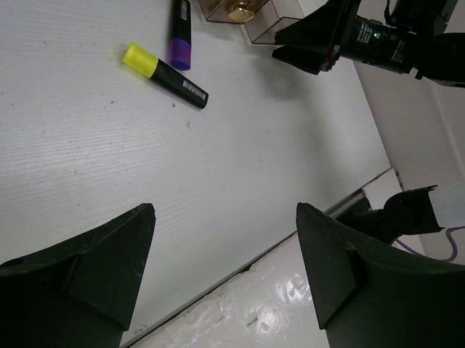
Prompt: If the picture were rotated 90 degrees to the left, would the gold knob sit above or below the yellow-capped black highlighter at <138, 58>?
Response: Above

Prompt: To tow the yellow-capped black highlighter at <138, 58> farther from the gold knob, which way should the robot drag it, left or right?
Response: Left

